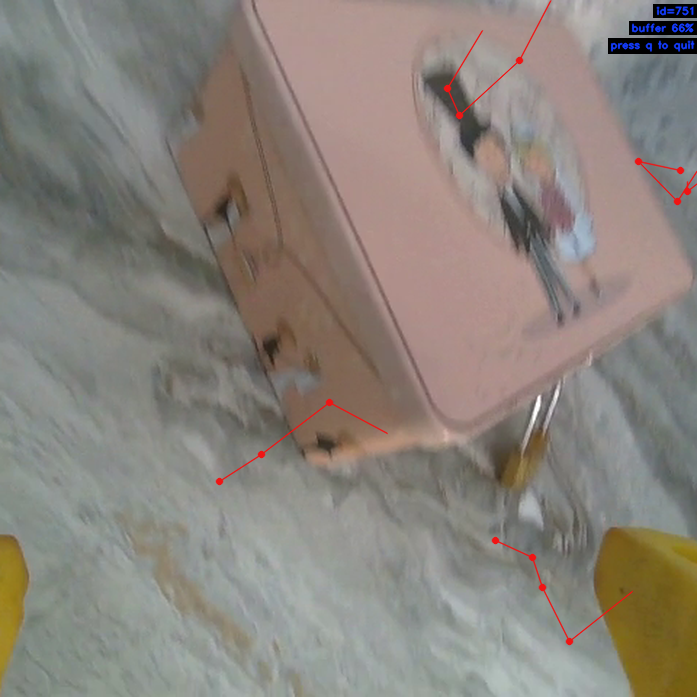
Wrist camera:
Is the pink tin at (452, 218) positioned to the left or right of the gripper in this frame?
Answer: Right.
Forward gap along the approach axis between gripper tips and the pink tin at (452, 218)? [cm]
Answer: About 15.2 centimetres.
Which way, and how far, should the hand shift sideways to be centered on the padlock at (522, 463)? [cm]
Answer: Right by 11.4 centimetres.
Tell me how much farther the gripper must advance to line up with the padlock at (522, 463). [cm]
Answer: About 17.5 centimetres.
